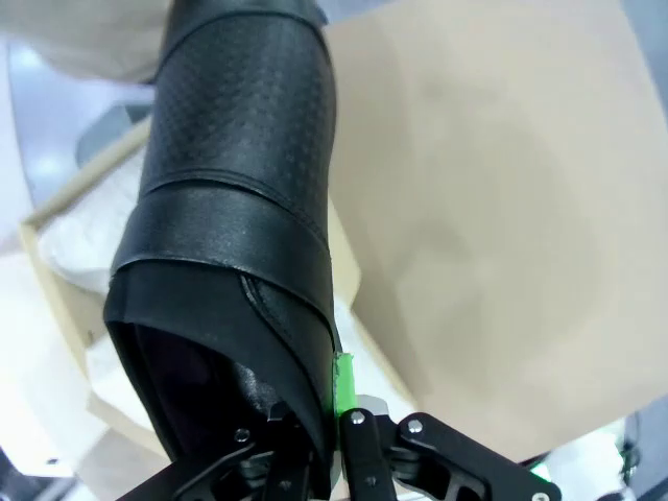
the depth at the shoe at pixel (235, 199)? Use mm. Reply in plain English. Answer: Along the camera's viewing axis, the shoe at pixel (235, 199) is 92 mm out.
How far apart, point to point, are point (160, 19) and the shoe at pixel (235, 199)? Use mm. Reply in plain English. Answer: As the crow flies, point (160, 19) to the shoe at pixel (235, 199) is 401 mm.
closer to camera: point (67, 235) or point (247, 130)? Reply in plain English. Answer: Comparing how far point (67, 235) and point (247, 130) are from the camera, the nearer is point (247, 130).
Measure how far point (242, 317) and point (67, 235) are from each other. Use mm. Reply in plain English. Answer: Point (67, 235) lies at a distance from point (242, 317) of about 341 mm.
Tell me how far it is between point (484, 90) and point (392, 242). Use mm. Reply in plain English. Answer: Point (484, 90) and point (392, 242) are 187 mm apart.
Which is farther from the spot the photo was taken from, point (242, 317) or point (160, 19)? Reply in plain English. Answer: Between point (242, 317) and point (160, 19), the more distant from the lens is point (160, 19).
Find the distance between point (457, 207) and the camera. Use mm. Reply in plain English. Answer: Point (457, 207) sits 372 mm from the camera.
